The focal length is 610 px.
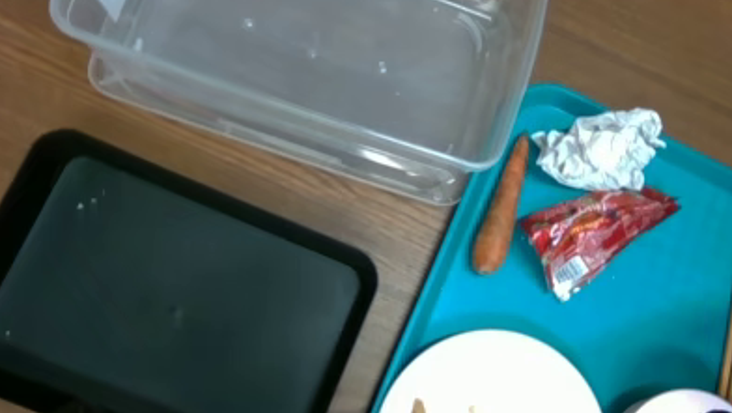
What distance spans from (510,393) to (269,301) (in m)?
0.20

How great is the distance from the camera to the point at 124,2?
0.49 metres

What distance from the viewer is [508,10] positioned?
0.51 metres

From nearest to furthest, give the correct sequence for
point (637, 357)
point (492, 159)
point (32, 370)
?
point (492, 159) → point (32, 370) → point (637, 357)

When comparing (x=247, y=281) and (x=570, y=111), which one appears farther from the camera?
(x=570, y=111)

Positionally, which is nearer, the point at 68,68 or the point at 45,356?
the point at 45,356

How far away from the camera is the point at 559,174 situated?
0.49m

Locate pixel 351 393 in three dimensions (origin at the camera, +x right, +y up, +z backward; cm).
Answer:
(-1.0, -14.5, -47.0)

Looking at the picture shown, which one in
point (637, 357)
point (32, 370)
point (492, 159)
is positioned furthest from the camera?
point (637, 357)

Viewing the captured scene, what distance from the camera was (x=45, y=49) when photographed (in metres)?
0.51

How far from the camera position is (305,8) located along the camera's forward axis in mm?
527

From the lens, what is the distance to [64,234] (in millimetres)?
475

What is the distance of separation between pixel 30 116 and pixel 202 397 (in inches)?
10.14

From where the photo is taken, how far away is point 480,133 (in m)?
0.50

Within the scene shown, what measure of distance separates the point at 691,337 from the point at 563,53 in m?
0.28

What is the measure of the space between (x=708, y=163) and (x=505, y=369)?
0.26 meters

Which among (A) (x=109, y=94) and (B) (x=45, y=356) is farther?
(A) (x=109, y=94)

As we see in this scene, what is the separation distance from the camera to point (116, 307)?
467 mm

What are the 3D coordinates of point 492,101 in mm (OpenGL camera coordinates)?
(103, 85, -489)

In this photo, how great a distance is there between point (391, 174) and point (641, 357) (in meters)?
0.26

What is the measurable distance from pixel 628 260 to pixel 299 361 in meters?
0.29

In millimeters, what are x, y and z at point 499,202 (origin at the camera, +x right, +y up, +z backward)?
(110, 3, -490)

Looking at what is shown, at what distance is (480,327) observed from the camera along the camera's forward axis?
487mm
